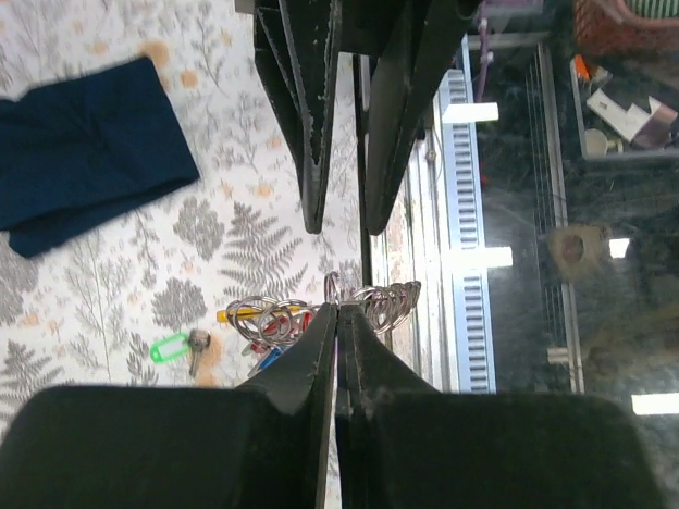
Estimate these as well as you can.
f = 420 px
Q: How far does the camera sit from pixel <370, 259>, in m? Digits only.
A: 0.479
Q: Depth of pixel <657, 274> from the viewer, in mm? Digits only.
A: 465
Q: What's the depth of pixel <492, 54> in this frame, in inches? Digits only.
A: 19.6
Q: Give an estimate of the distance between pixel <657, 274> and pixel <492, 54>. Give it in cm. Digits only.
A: 31.6
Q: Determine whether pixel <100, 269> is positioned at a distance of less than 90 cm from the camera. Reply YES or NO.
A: YES
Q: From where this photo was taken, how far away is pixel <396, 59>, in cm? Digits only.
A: 13.3
